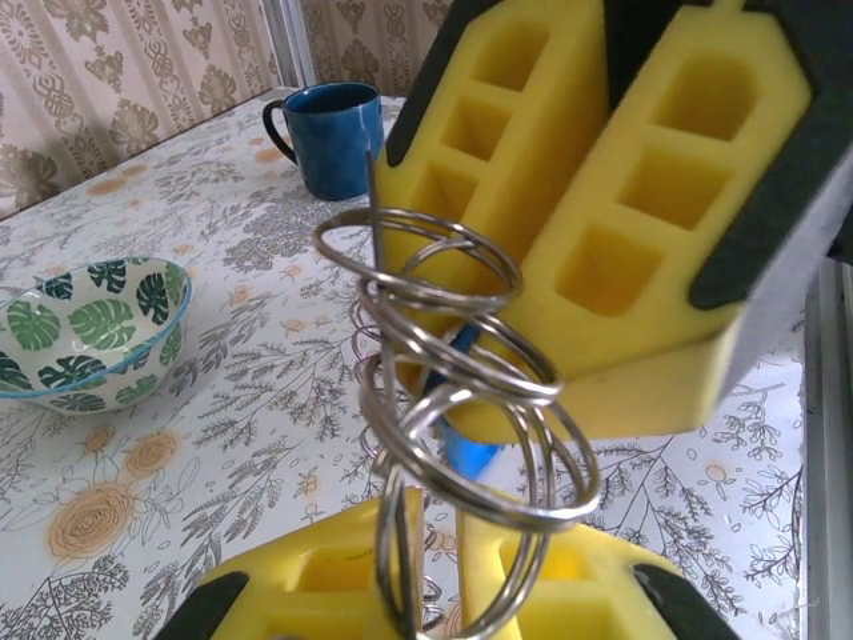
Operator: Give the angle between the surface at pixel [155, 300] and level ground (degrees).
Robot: 66°
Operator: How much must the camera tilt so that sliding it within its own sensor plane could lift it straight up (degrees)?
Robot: 41°
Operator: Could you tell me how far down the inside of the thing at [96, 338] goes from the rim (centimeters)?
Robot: 4.6 cm
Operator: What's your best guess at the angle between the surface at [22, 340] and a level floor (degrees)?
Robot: 69°
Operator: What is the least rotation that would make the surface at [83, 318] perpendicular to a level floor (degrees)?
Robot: 25°
